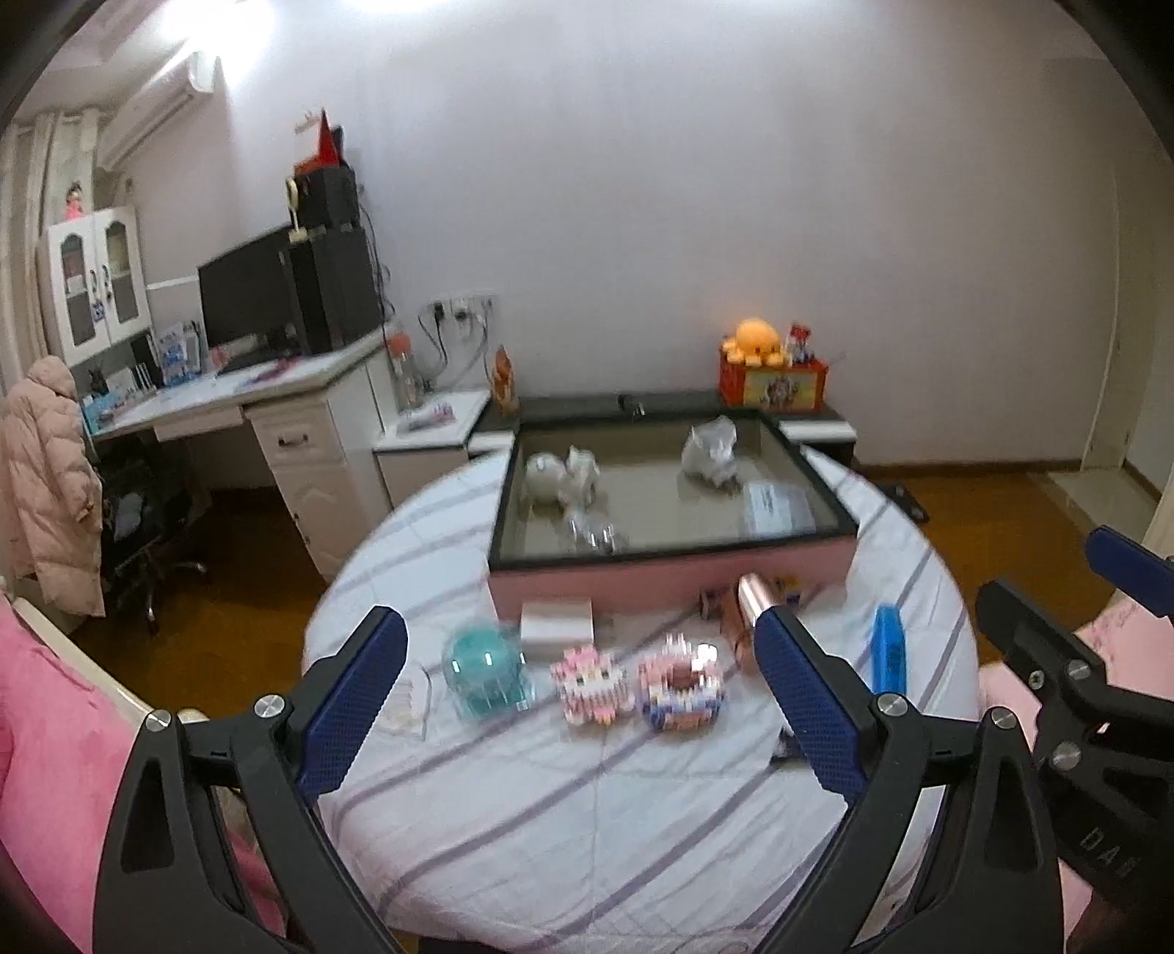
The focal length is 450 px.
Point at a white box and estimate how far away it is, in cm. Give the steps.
Position in the image: (556, 624)
Edges: (519, 633), (594, 631)
Size in pixels = √((594 − 519)² + (633 − 631)²) = 75 px
True size ≈ 5.0 cm
Distance from the camera = focal length × true size / size in pixels = 450 × 5.0 / 75 = 30.0 cm
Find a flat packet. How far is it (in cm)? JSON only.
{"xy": [778, 507], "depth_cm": 36.2}
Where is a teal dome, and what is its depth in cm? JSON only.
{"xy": [489, 672], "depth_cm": 25.9}
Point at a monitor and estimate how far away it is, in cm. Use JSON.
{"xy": [243, 323], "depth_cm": 125.9}
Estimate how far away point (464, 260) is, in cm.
133.0
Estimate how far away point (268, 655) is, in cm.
111.2
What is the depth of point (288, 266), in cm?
100.4
